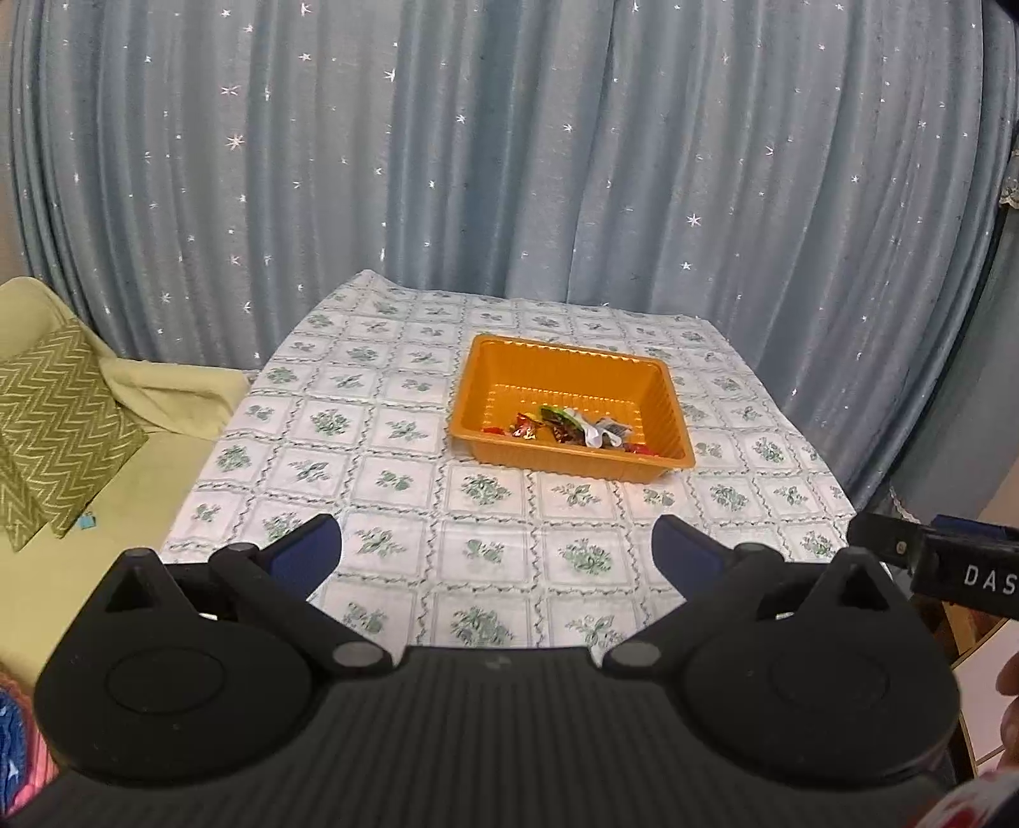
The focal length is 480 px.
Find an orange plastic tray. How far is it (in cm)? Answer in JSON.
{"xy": [507, 378], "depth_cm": 67.2}
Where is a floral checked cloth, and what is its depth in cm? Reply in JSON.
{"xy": [458, 550], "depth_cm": 44.7}
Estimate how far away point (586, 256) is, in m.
0.94
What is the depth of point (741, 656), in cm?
5.4
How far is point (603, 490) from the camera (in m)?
0.53
